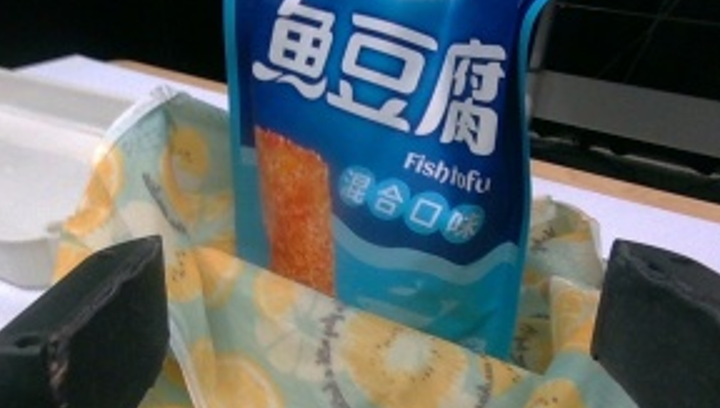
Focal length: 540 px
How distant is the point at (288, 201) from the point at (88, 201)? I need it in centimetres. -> 8.3
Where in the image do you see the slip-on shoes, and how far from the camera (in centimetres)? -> Not found
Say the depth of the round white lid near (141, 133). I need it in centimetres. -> Not in view
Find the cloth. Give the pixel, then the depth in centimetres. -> (386, 381), 19.4 cm
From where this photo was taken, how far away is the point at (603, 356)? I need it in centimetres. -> 9.6
